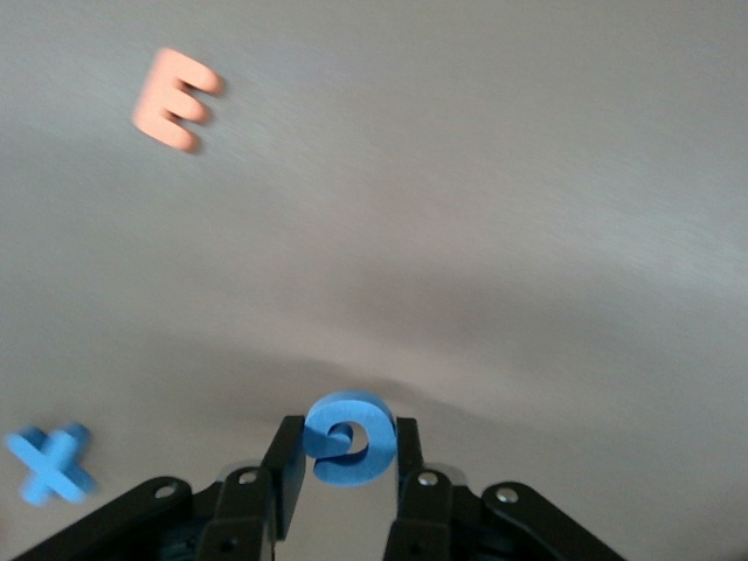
The camera is separated from the round blue letter by 150 millimeters.
Side to side, the width of the round blue letter is about 31 millimeters.
